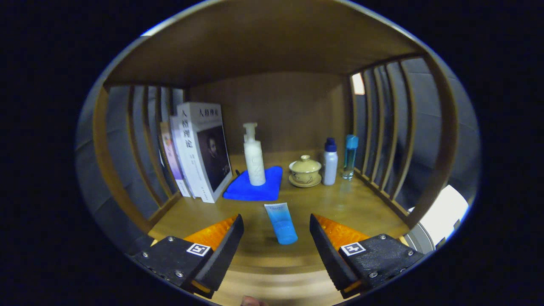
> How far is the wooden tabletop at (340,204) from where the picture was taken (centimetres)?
approx. 26.8 centimetres
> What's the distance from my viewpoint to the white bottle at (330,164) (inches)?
approx. 12.5 inches
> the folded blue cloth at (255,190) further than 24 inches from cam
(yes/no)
no
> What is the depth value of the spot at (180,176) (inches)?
approx. 11.6 inches
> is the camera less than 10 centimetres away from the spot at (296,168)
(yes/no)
no
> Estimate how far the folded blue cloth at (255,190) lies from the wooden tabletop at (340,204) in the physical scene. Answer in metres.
approx. 0.200 metres
